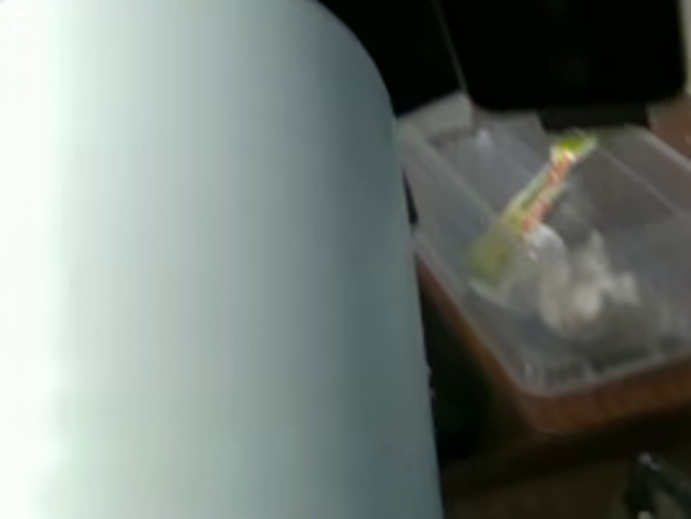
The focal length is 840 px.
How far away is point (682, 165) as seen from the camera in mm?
537

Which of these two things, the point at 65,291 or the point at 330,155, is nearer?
the point at 65,291

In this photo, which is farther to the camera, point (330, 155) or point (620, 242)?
point (620, 242)

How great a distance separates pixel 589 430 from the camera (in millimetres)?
507

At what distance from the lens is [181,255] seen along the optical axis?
3.19 inches

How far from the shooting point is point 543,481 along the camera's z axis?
48.1cm

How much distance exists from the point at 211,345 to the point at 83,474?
1.6 cm

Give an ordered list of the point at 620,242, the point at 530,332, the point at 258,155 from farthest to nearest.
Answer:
the point at 530,332 > the point at 620,242 > the point at 258,155

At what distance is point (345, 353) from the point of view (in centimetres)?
8.7

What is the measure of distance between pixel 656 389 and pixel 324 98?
1.586ft

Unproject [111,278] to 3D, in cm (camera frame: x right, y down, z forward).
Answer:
(-2.3, 0.2, 7.8)

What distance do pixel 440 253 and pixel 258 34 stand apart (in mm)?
562

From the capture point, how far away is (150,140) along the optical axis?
86mm

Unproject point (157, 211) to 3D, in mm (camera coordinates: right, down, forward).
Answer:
(-19, -5, 83)

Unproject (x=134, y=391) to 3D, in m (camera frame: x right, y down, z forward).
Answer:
(-0.019, 0.012, 0.073)

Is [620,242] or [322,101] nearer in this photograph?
[322,101]

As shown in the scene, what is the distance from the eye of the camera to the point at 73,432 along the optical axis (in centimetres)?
7.0

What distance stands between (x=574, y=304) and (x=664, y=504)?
46.5 cm

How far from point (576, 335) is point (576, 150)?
16.2cm

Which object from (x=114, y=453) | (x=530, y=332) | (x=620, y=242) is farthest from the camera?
(x=530, y=332)

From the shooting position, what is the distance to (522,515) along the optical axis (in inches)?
18.23

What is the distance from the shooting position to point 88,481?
2.70 inches

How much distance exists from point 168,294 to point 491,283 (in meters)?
0.538
